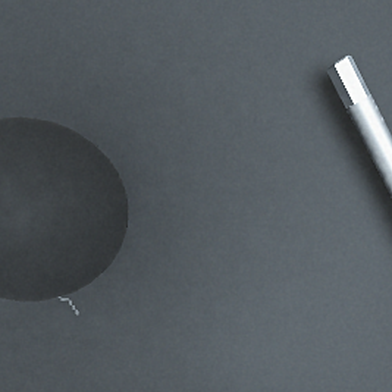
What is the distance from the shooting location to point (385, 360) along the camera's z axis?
0.381 ft

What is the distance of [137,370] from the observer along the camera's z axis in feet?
0.421

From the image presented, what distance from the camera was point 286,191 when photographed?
0.115 m

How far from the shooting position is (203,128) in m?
0.116

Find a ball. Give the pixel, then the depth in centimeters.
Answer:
(22,208), 8.5 centimeters

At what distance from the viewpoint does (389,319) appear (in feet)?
0.376

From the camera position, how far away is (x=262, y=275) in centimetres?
11.9

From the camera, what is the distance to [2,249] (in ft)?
0.280

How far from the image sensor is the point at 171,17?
0.373 feet
